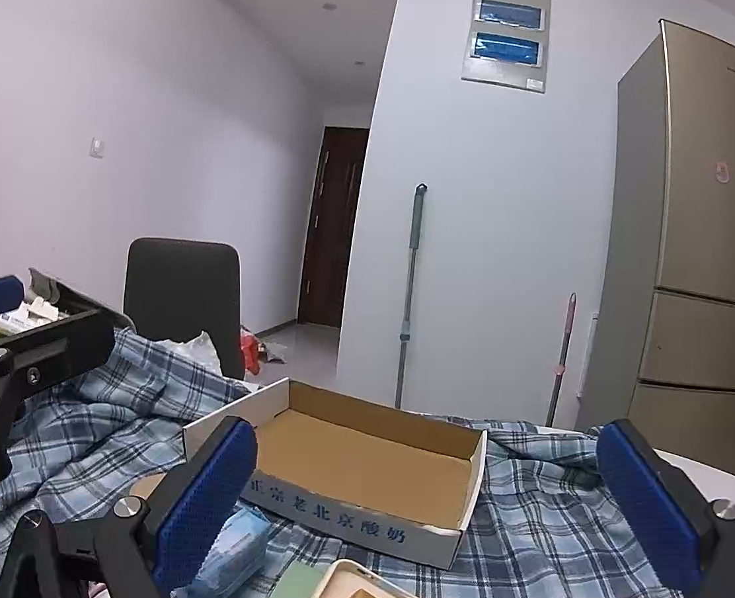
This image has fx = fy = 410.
Comparing the point at (322,178) and the point at (268,376), the more distant object is the point at (322,178).
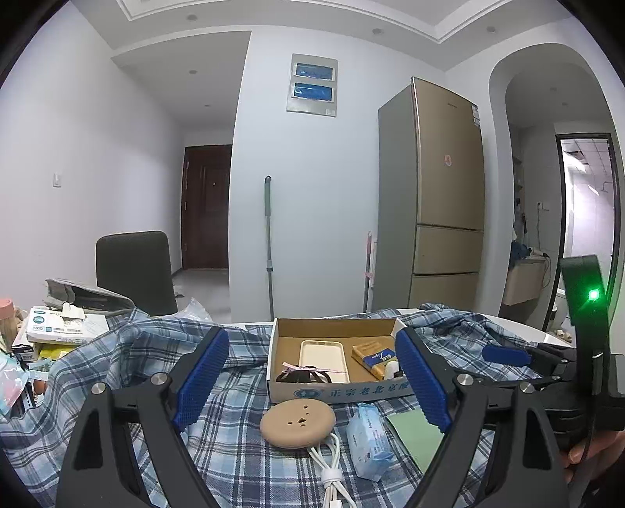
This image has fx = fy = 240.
Comparing the point at (227,286) and the point at (367,431), the more distant object is the point at (227,286).
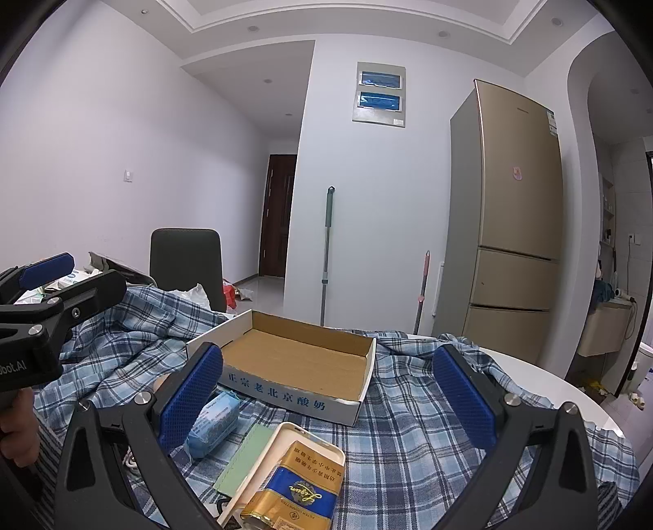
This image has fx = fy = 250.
Comparing the point at (265,301) and the point at (502,235), the more distant object is the point at (265,301).
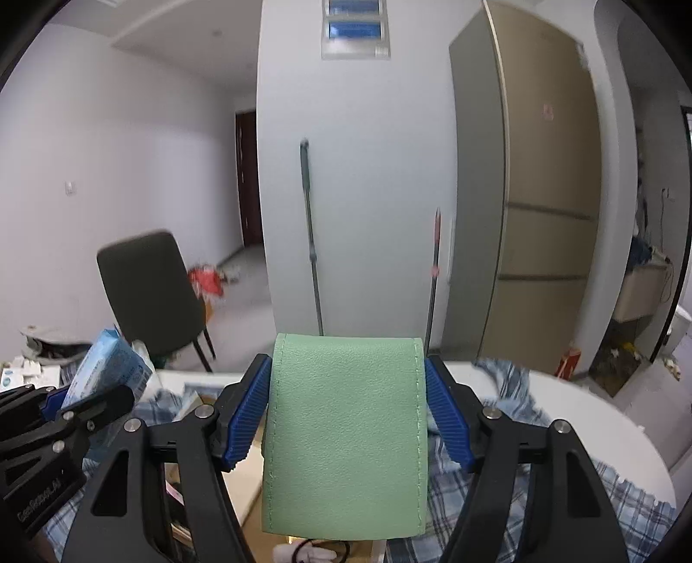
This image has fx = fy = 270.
Comparing the point at (218,389) and the point at (340,279), the more distant object is the point at (340,279).
